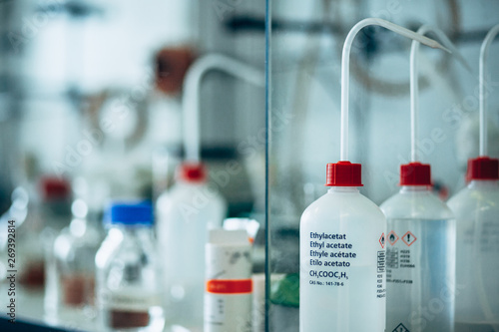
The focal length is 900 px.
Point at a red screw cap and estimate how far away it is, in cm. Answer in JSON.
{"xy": [343, 174], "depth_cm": 78.3}
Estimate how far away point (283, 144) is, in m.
0.881
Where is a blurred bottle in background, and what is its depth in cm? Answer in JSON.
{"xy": [187, 241], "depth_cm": 117.8}
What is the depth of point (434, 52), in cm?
86.8
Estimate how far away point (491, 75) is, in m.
0.838
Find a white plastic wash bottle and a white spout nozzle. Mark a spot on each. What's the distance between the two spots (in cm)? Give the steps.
White plastic wash bottle: at (341, 257), depth ≈ 76.0 cm
White spout nozzle: at (347, 68), depth ≈ 80.4 cm
Gap across the image ≈ 16.5 cm
Depth gap = 80.4 − 76.0 = 4.4 cm
Distance = √(gap across the image² + depth gap²) = √(16.5² + 4.4²) = 17.1 cm
